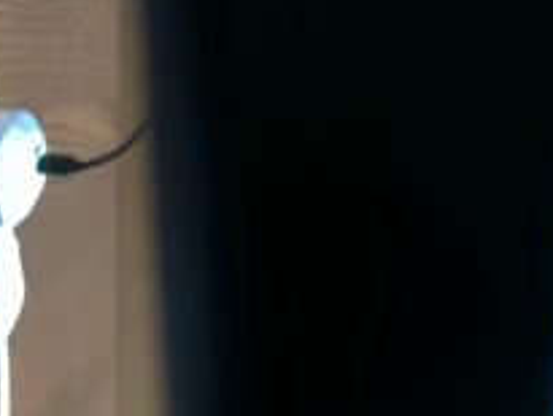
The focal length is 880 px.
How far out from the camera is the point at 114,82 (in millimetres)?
920

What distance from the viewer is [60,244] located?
0.766 meters

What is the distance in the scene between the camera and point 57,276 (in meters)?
0.762

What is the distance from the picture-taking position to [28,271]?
682 mm

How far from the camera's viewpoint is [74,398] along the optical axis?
82.7 centimetres

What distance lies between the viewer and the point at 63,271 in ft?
2.557

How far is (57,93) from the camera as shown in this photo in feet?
2.429
